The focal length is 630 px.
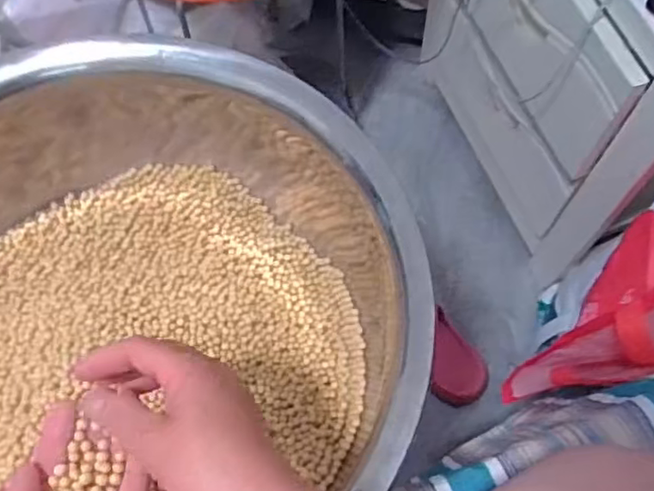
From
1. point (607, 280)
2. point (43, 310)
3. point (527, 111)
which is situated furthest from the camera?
point (527, 111)

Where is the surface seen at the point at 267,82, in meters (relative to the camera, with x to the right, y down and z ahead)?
(-0.049, -0.132, 0.550)

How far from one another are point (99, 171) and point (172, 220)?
0.088m

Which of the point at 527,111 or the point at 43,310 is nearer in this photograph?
the point at 43,310

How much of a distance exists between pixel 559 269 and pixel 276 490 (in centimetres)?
81.1

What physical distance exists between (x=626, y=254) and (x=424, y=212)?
1.379 feet

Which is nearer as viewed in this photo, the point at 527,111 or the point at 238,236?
the point at 238,236

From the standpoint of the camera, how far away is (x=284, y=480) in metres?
0.287

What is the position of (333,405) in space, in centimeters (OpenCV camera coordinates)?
(0.6, 13.0, 50.0)

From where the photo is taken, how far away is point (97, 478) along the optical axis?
33.5cm

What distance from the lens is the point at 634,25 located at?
0.675 meters

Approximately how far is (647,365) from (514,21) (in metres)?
0.513

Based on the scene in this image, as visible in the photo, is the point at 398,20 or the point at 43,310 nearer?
the point at 43,310

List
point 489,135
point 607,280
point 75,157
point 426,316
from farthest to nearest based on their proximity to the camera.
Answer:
point 489,135 > point 607,280 > point 75,157 > point 426,316

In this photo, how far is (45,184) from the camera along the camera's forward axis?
61.0cm

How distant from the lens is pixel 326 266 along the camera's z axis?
1.900 ft

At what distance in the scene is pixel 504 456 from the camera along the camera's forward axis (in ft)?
1.482

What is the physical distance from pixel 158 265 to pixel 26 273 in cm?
12.1

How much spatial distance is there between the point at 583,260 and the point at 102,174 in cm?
66.4

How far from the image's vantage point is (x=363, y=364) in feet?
1.669

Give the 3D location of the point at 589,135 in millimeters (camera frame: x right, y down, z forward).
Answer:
(317, -129, 771)

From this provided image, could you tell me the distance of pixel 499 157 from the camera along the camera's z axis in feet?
3.438

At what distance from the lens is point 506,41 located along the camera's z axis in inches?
35.66
